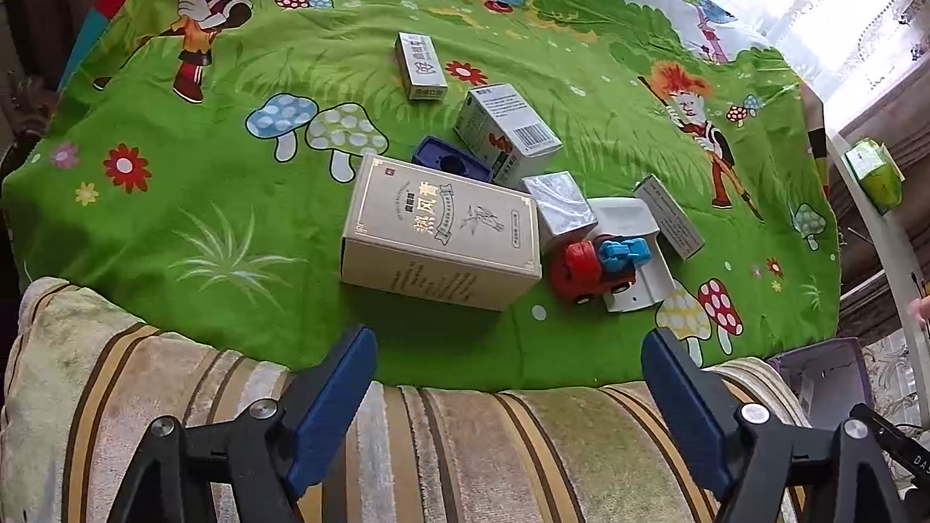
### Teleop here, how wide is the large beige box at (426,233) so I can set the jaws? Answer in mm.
66 millimetres

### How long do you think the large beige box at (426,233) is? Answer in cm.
9.4 centimetres

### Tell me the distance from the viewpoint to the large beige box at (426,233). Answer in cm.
17.8 centimetres

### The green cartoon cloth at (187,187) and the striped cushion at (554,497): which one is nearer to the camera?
The striped cushion

